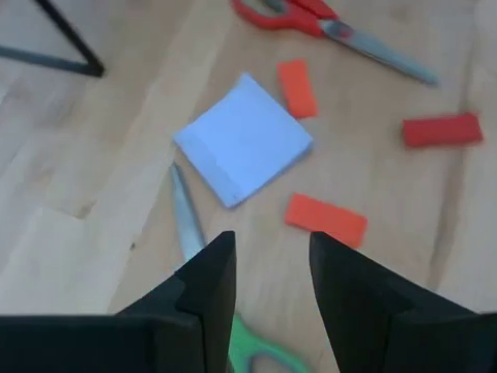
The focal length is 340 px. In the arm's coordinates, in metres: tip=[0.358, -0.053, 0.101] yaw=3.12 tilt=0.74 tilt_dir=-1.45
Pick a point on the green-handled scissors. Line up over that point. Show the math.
Green-handled scissors: at (249, 346)
Where the gripper would land: (283, 284)
Error right in the image ~ -0.021 m
Error up in the image ~ -0.035 m
Image right, in the arm's axes = (cos(yaw), sin(yaw)) = (cos(3.12), sin(3.12)) = (-1.000, 0.022)
Image up, in the arm's axes = (-sin(yaw), cos(yaw)) = (-0.022, -1.000)
Move = error right * image right + error up * image up = -0.021 * (-1.000, 0.022) + (-0.035) * (-0.022, -1.000) = (0.022, 0.035) m
Target = tip + move = (0.358, -0.053) + (0.022, 0.035) = (0.380, -0.018) m
Length of the move = sqrt(0.022**2 + 0.035**2) = 0.041 m
Lined up before moving (within 0.02 m)? 0.041 >= 0.02, so no
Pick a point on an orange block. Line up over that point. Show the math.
Orange block: at (318, 217)
Where the gripper would land: (283, 284)
Error right in the image ~ 0.024 m
Error up in the image ~ 0.041 m
Image right, in the arm's axes = (cos(yaw), sin(yaw)) = (cos(3.12), sin(3.12)) = (-1.000, 0.022)
Image up, in the arm's axes = (-sin(yaw), cos(yaw)) = (-0.022, -1.000)
Move = error right * image right + error up * image up = 0.024 * (-1.000, 0.022) + 0.041 * (-0.022, -1.000) = (-0.025, -0.040) m
Target = tip + move = (0.358, -0.053) + (-0.025, -0.040) = (0.333, -0.093) m
Length of the move = sqrt((-0.025)**2 + (-0.040)**2) = 0.047 m
Lined up before moving (within 0.02 m)? 0.047 >= 0.02, so no
